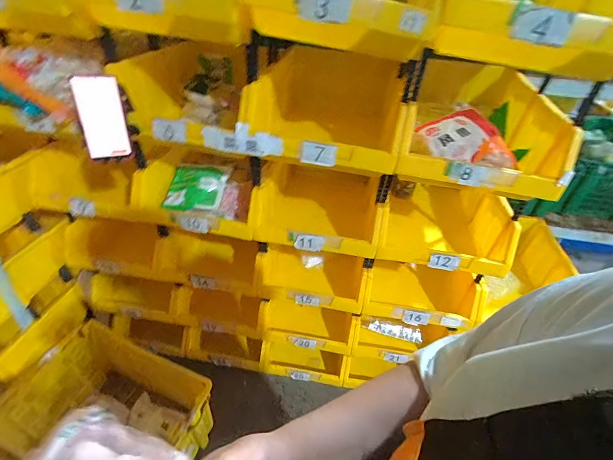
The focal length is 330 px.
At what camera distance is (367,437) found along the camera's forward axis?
0.343 metres

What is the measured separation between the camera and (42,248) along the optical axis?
1.079m

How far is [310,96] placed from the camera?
1.070m

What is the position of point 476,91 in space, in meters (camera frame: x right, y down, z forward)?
(0.576, -0.467, 1.101)

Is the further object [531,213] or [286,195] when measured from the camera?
[531,213]

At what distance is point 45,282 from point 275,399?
3.212ft

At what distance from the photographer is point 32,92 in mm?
733

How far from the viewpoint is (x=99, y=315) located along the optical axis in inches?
51.71

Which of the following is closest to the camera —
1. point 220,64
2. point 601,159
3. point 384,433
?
point 384,433

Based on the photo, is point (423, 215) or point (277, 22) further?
point (423, 215)

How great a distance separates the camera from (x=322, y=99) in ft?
3.484

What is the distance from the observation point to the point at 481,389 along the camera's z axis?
229 millimetres

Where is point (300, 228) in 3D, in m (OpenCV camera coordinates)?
(-0.020, -0.003, 1.080)

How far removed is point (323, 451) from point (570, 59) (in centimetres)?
70.5

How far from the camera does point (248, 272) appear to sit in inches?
50.06

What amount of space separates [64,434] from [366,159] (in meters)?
0.633

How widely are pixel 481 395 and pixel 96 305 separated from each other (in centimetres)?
144.4

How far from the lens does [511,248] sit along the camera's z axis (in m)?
0.822

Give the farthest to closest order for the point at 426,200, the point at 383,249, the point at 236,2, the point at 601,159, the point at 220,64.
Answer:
1. the point at 601,159
2. the point at 426,200
3. the point at 220,64
4. the point at 383,249
5. the point at 236,2

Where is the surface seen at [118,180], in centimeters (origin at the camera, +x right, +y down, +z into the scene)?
(-70.3, -18.4, 121.6)

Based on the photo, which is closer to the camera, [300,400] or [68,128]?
[68,128]

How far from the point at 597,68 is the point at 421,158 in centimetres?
32.4

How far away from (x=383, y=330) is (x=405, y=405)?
3.292 feet
